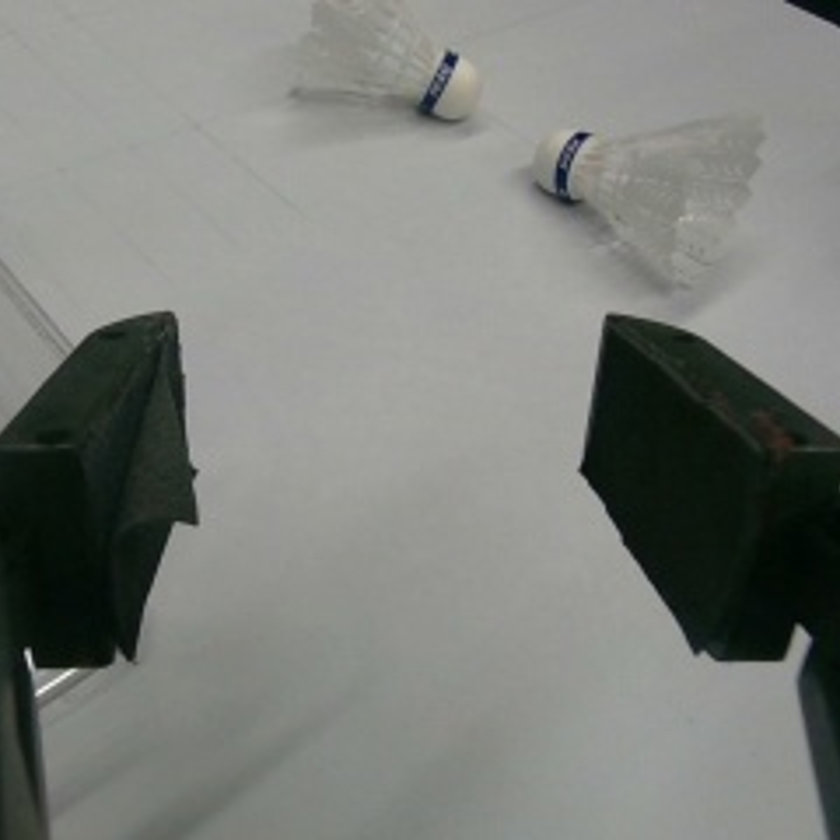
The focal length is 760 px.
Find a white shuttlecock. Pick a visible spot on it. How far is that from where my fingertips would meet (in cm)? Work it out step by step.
Where the fingertips would meet: at (385, 387), depth ≈ 10.8 cm
White shuttlecock: at (369, 50), depth ≈ 31.1 cm
Forward = object depth − fingertip depth = 31.1 − 10.8 = 20.3 cm
Right of the fingertips ≈ 0.3 cm
Down from the fingertips ≈ -14.8 cm
Straight-line distance = √(forward² + right² + down²) = √(20.3² + 0.3² + (-14.8)²) = 25.1 cm
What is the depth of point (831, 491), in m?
0.08
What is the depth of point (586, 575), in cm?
20.6
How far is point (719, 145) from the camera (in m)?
0.26
